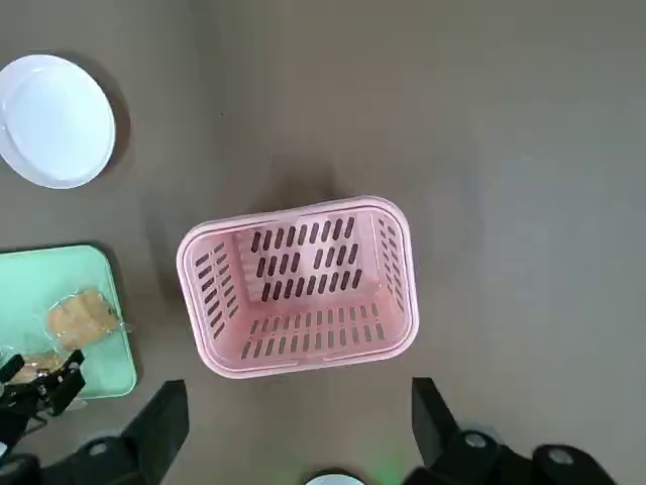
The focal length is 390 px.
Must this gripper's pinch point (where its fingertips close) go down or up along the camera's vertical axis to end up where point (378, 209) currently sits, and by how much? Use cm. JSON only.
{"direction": "up", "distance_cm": 9.4}

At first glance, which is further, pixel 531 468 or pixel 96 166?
pixel 96 166

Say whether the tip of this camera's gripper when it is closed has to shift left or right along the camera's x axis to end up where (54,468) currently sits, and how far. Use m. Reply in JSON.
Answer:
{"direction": "left", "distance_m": 0.060}

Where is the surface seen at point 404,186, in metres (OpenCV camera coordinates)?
(0.119, -0.086, 0.582)

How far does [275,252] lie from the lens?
612 mm

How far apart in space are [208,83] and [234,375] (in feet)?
1.33

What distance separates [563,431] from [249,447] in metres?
0.55

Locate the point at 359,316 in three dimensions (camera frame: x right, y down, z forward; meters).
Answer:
(0.052, 0.106, 0.572)

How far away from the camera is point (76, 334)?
605 millimetres

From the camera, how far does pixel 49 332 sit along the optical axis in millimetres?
640

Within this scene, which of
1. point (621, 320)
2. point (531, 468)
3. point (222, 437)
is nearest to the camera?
point (531, 468)

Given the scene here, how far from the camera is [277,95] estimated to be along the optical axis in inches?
21.97

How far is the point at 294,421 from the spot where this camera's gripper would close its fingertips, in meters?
0.58

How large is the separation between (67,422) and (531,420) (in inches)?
32.05

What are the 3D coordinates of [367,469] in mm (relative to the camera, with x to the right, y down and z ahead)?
(78, 403, 695)

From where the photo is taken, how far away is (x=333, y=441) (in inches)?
26.92

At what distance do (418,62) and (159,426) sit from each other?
0.56 m

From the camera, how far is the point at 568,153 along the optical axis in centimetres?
56.4

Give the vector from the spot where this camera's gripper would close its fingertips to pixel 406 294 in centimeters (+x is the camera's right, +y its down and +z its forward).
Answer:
(10.7, 0.6, 31.5)

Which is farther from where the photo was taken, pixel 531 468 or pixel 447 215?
pixel 447 215

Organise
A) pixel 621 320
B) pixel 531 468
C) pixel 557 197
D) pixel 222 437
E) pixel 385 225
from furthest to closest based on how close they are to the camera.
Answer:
pixel 222 437, pixel 621 320, pixel 557 197, pixel 385 225, pixel 531 468

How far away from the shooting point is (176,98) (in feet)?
1.85

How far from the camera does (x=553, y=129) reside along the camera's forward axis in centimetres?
55.7

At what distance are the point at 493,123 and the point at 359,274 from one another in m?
0.29

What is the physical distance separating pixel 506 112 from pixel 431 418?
55.2cm

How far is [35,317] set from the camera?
0.65 m

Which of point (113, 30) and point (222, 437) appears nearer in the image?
point (113, 30)
